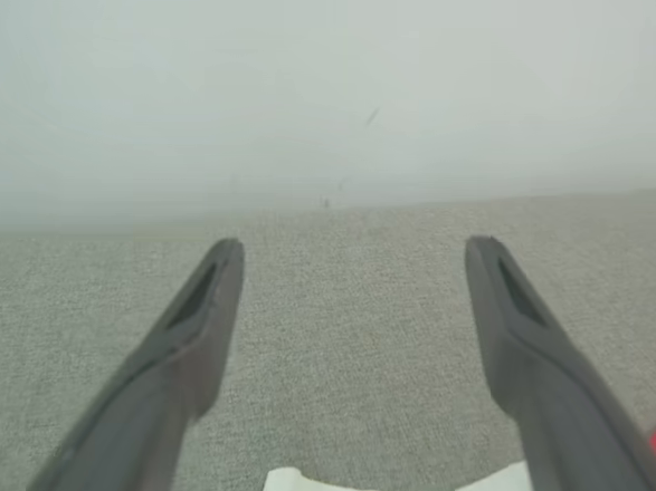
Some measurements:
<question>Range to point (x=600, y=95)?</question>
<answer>Point (x=600, y=95) sits about 22.5in away.</answer>
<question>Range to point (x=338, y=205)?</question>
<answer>Point (x=338, y=205) sits about 22.5in away.</answer>
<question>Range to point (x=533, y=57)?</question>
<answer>Point (x=533, y=57) sits about 20.7in away.</answer>
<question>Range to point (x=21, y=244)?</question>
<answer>Point (x=21, y=244) sits about 12.9in away.</answer>
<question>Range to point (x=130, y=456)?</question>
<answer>Point (x=130, y=456) sits about 2.7in away.</answer>
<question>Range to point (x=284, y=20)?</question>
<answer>Point (x=284, y=20) sits about 17.7in away.</answer>
